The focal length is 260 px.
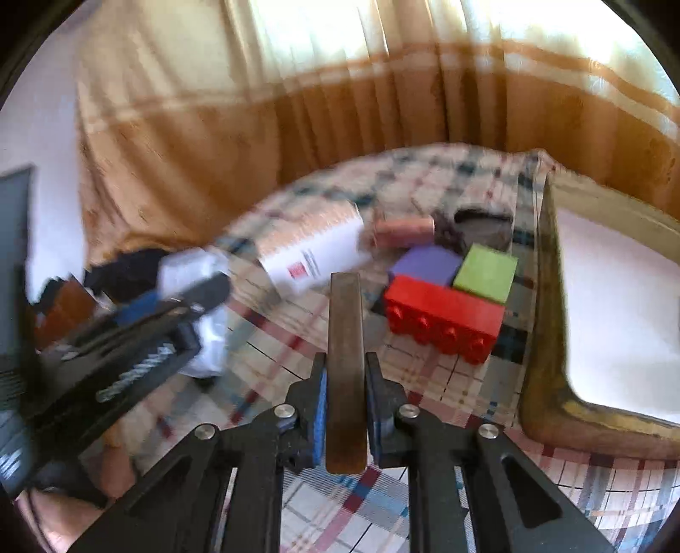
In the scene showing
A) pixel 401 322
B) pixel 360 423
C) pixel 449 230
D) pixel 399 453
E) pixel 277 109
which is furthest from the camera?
pixel 277 109

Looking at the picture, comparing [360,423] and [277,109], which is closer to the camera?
[360,423]

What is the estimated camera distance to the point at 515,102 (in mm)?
300

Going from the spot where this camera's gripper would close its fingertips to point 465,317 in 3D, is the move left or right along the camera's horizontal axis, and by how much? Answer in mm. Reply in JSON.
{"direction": "right", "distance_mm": 58}

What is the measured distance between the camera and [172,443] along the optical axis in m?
0.124

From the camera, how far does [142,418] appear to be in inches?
5.44

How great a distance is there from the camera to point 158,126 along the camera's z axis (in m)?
0.605

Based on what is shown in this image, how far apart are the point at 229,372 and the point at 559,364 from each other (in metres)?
0.184

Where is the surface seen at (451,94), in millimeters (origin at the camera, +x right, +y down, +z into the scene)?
(239, -439, 415)

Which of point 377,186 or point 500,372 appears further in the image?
point 377,186

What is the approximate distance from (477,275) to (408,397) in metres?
0.077

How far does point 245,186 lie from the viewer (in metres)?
1.013

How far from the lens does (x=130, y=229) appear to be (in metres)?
0.711

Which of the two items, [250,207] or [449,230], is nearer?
[449,230]

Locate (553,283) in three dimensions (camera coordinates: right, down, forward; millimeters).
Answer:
(107, -5, 102)

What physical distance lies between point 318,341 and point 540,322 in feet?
0.453

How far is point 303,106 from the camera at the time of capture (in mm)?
873

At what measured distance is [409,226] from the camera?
16.9 cm

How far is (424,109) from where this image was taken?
0.474 m

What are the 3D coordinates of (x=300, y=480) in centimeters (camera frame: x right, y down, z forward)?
(-2.1, 9.5, 10.7)

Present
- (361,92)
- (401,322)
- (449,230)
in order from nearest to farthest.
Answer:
(401,322) < (449,230) < (361,92)

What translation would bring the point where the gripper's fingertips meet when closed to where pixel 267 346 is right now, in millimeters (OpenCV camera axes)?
(-52, 0, 40)

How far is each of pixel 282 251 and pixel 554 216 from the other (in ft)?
0.591

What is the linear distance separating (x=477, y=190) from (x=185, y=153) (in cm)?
98.0

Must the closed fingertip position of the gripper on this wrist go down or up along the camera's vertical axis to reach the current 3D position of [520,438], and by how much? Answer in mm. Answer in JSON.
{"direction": "down", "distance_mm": 36}

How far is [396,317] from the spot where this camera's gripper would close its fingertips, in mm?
38

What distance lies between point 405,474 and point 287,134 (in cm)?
126.5
